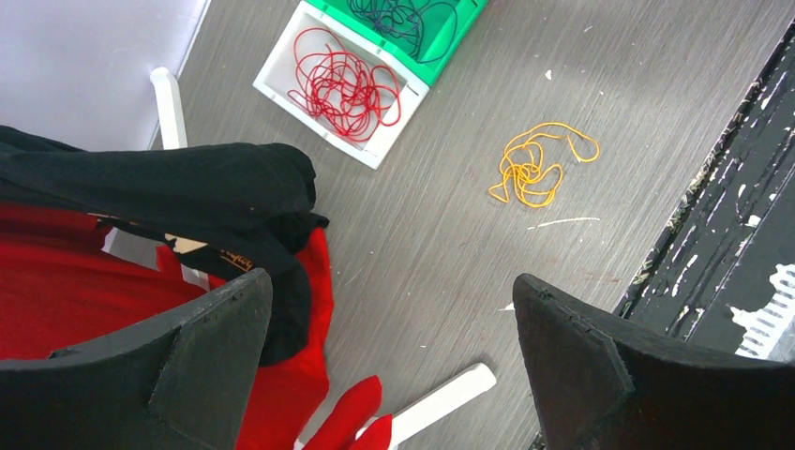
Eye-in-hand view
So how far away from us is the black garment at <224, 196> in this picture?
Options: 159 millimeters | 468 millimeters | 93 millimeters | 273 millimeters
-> 273 millimeters
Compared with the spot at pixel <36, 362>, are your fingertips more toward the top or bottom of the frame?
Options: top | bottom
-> top
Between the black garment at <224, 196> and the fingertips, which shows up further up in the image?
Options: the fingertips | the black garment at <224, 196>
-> the black garment at <224, 196>
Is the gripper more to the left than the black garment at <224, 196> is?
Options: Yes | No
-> No
